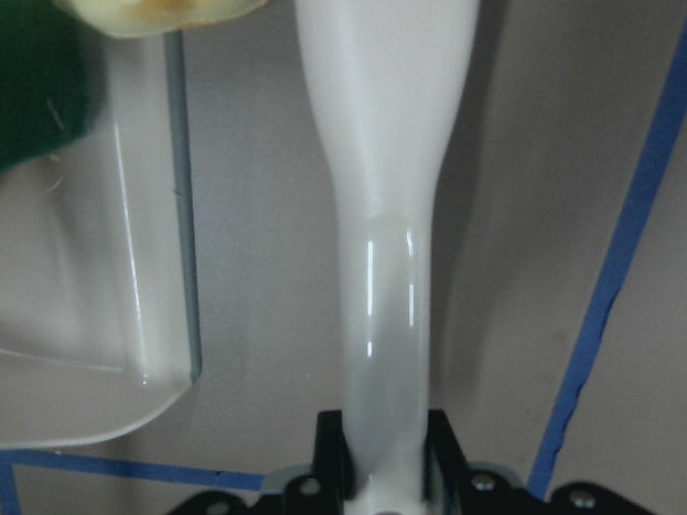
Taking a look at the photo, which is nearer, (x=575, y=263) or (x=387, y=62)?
(x=387, y=62)

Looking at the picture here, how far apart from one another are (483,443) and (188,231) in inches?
5.93

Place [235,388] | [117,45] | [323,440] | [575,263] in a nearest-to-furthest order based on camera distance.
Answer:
[323,440] < [117,45] < [575,263] < [235,388]

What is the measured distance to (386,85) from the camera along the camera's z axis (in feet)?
0.389

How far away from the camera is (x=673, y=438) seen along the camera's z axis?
216mm

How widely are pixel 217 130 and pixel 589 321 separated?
6.02 inches

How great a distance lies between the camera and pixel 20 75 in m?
0.153

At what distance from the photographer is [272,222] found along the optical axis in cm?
18.2

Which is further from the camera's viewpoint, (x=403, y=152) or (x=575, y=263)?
(x=575, y=263)

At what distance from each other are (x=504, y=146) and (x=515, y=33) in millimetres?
34

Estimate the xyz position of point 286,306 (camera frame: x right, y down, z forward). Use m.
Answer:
(-0.022, 0.019, 0.195)

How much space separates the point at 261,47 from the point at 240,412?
0.144 metres

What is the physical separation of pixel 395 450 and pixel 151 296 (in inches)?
4.24

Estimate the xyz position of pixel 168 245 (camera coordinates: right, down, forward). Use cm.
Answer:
(-6.3, -0.4, 18.3)

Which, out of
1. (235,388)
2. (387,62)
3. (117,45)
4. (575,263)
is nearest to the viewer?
(387,62)

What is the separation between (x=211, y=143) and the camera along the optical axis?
0.172 meters

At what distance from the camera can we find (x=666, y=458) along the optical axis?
22.1 cm

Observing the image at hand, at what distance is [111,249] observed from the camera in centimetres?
18.3

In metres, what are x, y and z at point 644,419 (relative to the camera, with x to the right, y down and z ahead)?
(0.126, 0.068, 0.213)

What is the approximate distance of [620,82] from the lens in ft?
0.529

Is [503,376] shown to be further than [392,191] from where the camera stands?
Yes

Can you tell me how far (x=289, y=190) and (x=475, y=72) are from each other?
0.072 metres

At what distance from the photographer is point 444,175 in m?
0.174
